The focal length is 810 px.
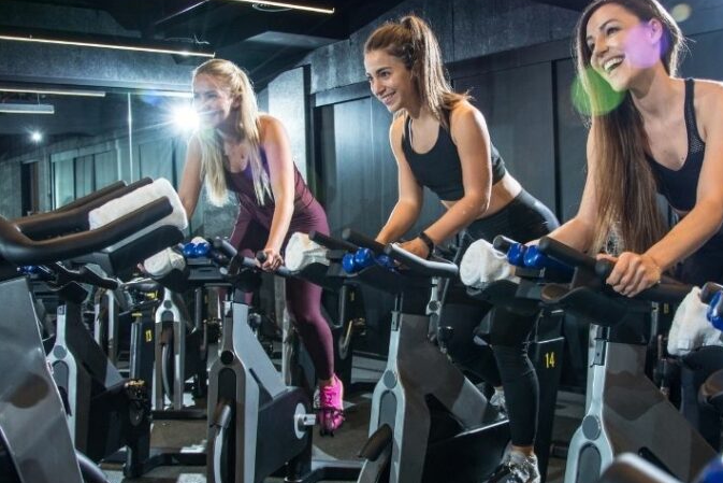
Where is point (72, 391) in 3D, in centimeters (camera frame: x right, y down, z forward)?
(-122, 63, 352)

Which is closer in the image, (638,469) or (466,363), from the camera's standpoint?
(638,469)

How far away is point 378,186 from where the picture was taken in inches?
308

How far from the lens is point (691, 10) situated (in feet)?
16.8

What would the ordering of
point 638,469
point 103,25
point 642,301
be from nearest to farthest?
1. point 638,469
2. point 642,301
3. point 103,25

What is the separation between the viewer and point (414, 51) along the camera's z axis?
296 centimetres

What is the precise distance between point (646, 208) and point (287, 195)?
183cm

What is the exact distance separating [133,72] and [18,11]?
124 centimetres

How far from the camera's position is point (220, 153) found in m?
3.85

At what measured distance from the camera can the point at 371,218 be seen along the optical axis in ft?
26.1

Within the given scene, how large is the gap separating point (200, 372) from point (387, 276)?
390 cm

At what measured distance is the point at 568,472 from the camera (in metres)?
1.73

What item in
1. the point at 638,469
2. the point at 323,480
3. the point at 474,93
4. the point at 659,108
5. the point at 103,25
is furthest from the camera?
the point at 103,25

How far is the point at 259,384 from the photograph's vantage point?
312cm

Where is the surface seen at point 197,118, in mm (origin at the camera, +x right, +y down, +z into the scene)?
(-736, -550, 3728)

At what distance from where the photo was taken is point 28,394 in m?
1.43

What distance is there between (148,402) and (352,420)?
1580 mm

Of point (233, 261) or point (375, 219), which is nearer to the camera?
point (233, 261)

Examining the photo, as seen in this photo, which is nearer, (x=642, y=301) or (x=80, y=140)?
(x=642, y=301)

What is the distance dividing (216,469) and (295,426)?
0.54 meters

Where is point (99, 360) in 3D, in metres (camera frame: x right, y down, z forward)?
(-1.18, 0.54, 3.76)

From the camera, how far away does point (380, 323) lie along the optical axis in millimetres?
7679

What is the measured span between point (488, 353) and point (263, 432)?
35.8 inches
